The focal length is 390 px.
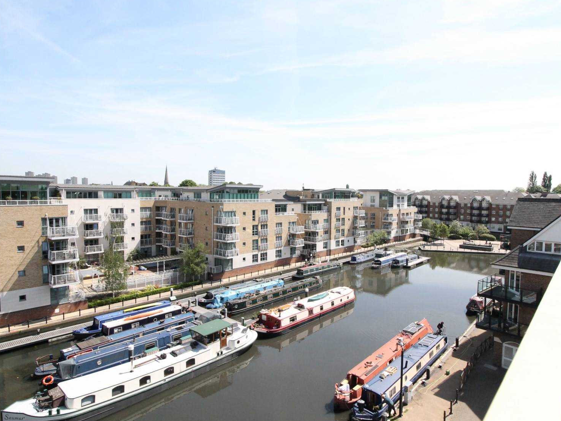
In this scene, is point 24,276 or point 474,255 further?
point 474,255

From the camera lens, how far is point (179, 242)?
45317mm

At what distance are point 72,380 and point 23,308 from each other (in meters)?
11.7

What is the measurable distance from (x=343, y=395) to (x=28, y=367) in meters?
17.9

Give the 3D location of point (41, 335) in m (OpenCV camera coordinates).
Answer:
(-15.37, 8.09, 25.46)

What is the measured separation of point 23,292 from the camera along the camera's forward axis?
27.3m

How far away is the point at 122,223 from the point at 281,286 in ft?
60.5

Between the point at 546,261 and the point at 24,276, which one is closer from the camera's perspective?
the point at 546,261

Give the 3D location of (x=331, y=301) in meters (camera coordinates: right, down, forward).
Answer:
(4.32, 7.64, 32.00)

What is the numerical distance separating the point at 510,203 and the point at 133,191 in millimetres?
71120

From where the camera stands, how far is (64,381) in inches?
742

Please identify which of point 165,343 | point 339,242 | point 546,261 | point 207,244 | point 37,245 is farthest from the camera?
point 339,242

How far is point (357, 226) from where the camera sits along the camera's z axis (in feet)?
191

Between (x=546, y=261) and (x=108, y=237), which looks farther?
(x=108, y=237)

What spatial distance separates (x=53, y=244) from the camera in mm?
28780

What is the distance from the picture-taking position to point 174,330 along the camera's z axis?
24.4 m

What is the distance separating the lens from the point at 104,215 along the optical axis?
42410 millimetres

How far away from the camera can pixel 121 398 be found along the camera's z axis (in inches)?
743

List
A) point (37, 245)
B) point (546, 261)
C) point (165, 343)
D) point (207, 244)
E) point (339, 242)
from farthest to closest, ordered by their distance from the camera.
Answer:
1. point (339, 242)
2. point (207, 244)
3. point (37, 245)
4. point (165, 343)
5. point (546, 261)

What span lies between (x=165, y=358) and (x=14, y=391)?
752 cm

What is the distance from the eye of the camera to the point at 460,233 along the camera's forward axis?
70077 millimetres

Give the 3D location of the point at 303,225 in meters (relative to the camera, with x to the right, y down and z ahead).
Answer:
(3.07, 1.93, 50.10)

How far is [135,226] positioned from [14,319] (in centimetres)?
2003
